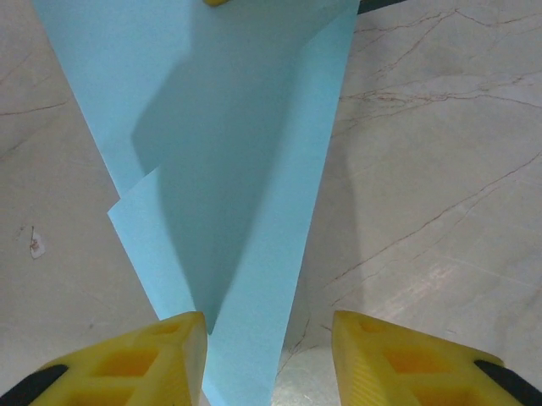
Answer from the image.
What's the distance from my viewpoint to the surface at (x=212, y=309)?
12.4 centimetres
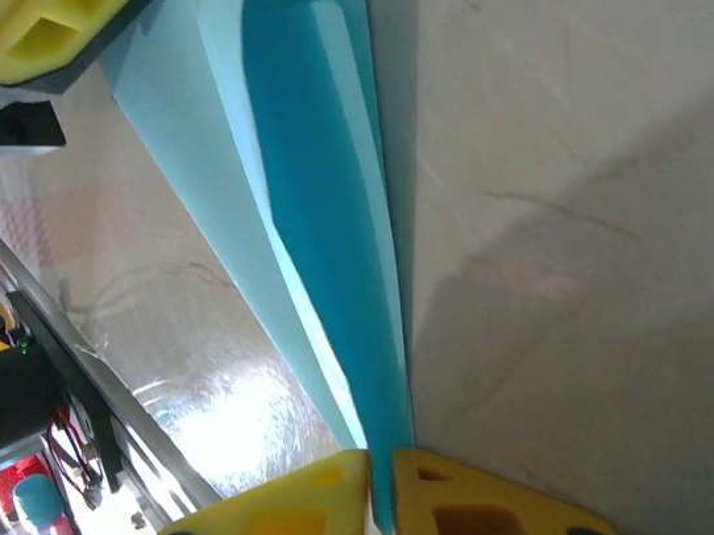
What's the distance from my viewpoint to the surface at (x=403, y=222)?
7.5 centimetres
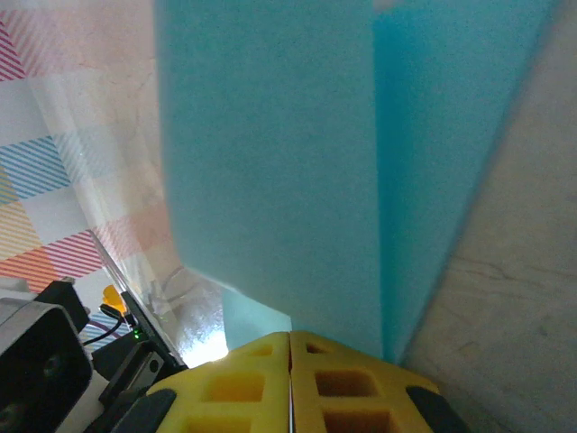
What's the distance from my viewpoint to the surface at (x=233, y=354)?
7.8 centimetres
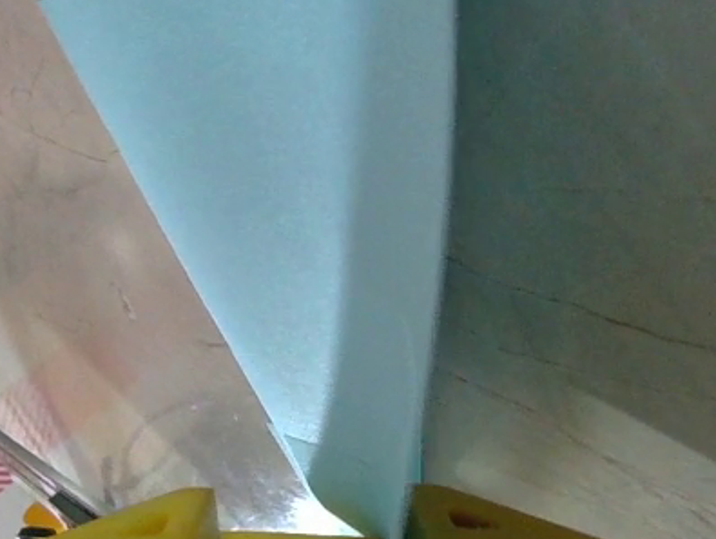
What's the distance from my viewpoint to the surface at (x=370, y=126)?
8.9 centimetres
